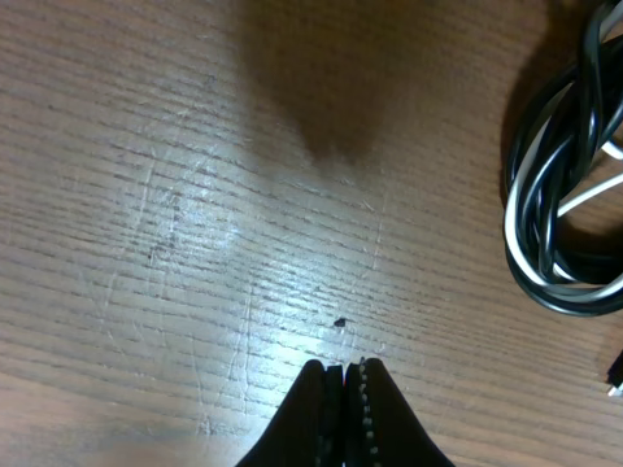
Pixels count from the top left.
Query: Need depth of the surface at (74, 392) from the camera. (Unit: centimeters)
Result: ~16.2 cm
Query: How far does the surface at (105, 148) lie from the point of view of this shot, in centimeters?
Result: ~12.5 cm
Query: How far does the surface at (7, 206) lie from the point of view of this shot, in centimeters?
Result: ~13.2 cm
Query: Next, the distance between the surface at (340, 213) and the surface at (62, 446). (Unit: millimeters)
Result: ~145 mm
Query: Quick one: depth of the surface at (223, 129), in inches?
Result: ~4.9 in
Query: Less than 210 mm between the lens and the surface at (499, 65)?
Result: yes
